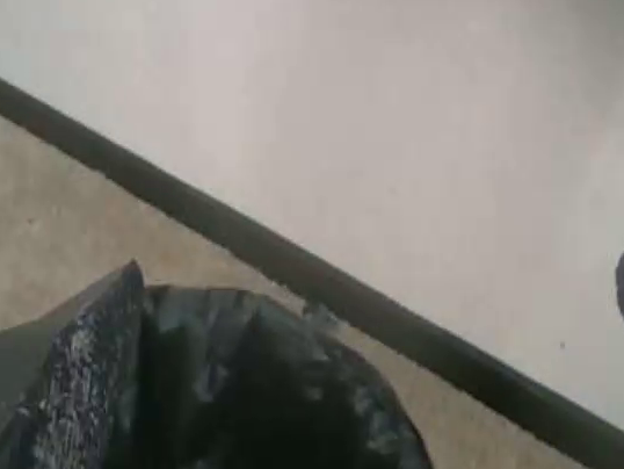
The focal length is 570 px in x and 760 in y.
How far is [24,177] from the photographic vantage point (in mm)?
828

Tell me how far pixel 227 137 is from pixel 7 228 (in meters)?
0.340

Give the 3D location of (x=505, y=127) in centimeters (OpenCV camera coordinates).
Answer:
(16.8, -7.0, 48.6)

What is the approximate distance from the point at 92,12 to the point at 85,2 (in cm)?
1.1

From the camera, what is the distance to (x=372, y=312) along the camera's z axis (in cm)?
68.1

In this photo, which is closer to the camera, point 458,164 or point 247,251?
point 458,164

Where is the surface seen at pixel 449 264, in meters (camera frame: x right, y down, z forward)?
(0.146, 0.024, 0.591)

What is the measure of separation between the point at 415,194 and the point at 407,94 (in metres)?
0.085

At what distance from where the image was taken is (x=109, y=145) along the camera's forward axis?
2.630ft

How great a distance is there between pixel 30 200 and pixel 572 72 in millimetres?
708

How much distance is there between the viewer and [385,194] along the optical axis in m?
0.591

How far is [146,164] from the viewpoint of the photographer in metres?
0.779

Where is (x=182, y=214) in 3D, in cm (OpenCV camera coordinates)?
(-17.7, -2.0, 78.1)

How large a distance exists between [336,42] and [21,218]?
507 millimetres

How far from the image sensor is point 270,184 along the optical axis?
2.219 ft

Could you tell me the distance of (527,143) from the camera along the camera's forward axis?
48.2cm

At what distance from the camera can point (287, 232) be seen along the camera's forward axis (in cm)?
70.3

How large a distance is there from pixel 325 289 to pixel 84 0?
39.1 cm

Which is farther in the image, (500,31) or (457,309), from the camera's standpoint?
(457,309)

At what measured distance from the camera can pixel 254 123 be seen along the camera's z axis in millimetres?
641
